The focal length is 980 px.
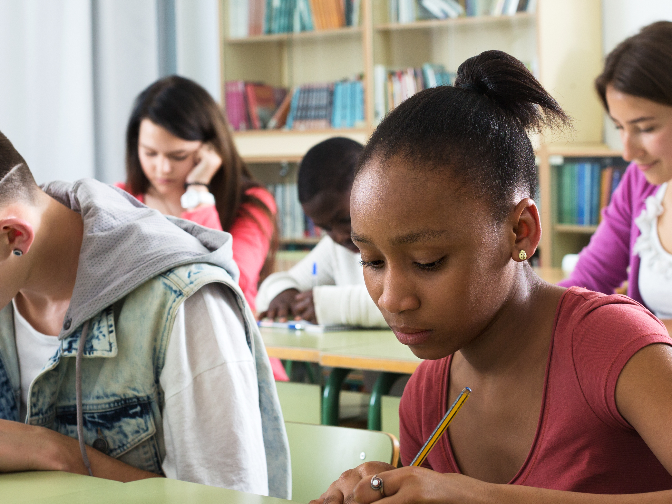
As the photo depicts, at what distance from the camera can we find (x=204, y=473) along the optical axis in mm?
1298

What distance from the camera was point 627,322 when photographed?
0.93 meters

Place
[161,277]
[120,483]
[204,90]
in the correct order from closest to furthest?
[120,483], [161,277], [204,90]

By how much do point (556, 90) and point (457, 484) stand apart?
394 cm

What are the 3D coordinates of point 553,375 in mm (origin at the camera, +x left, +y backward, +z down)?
(-223, -997, 126)

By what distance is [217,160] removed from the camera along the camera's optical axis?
297 centimetres

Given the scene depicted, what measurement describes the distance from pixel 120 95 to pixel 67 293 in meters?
4.19

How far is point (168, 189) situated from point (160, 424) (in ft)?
5.47

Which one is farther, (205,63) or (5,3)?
(205,63)

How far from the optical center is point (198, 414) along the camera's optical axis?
4.35 ft

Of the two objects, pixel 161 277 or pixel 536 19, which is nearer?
pixel 161 277

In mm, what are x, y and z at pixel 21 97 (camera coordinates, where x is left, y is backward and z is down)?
(1545, -4857, -759)

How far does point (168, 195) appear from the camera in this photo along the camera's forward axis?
9.83 feet

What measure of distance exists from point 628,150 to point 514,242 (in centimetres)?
126

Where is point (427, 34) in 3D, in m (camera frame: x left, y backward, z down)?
(-0.46, -4.94, -1.09)

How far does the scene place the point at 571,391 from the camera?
38.2 inches

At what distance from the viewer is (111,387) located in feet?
4.46

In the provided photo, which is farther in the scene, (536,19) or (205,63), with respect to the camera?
(205,63)

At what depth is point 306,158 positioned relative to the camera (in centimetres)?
277

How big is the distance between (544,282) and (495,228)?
0.15 meters

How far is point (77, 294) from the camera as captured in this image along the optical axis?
1353 millimetres

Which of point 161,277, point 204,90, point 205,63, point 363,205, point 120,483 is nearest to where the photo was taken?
point 363,205

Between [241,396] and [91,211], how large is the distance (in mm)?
358
